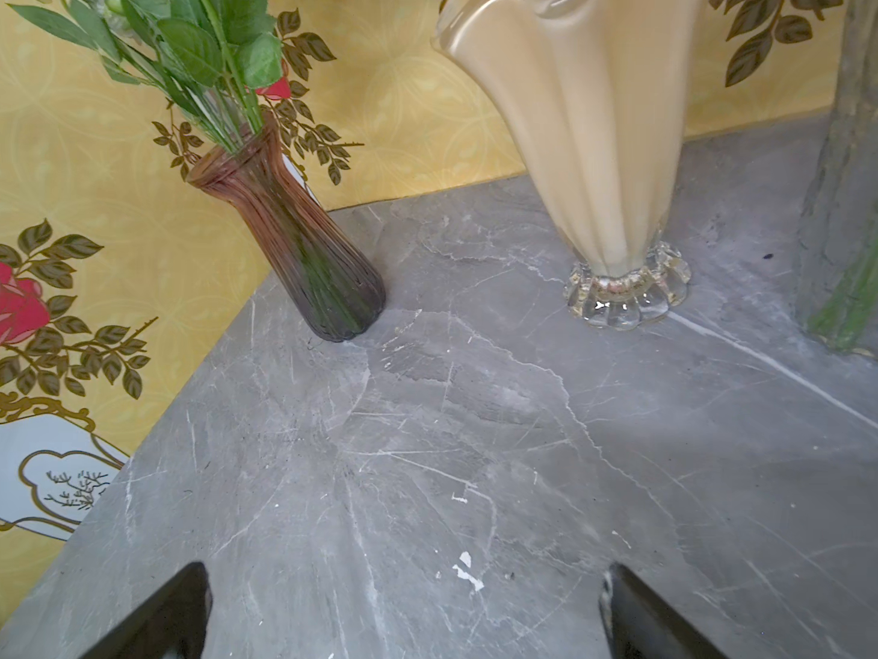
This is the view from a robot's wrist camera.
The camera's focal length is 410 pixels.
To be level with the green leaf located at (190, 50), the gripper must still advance 29.1 centimetres.
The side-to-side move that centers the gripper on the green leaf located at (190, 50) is 15.4 centimetres to the left.
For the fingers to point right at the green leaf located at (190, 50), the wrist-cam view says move up.
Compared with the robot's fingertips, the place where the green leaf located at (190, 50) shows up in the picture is higher.
